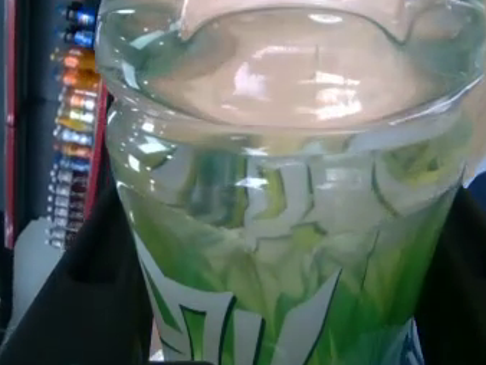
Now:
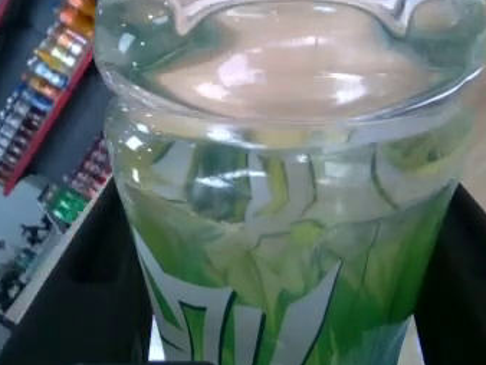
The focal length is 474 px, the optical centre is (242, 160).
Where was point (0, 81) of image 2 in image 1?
[37, 159]
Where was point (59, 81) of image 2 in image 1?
[87, 139]
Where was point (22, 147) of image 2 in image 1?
[80, 210]
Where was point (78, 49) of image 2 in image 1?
[91, 104]
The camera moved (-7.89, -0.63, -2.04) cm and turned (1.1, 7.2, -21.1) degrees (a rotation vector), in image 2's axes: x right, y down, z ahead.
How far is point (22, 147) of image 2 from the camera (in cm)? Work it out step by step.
Match in image 1: (80, 210)
Lens distortion: small
Without the rotation = (80, 210) rotated by (-1.1, -7.2, 21.1) degrees = (2, 146)
Shift in x = 2 − 22 = -20 px
Pixels from centre = 2 − 242 = -240 px
Depth = (focal length × move right − pixels from centre × move ahead) / shift = (474 × (-7.89) − (-240) × (-2.04)) / (-20) = (-3739.86 − 489.6) / (-20) = -4229.46 / (-20) = 211.5 cm
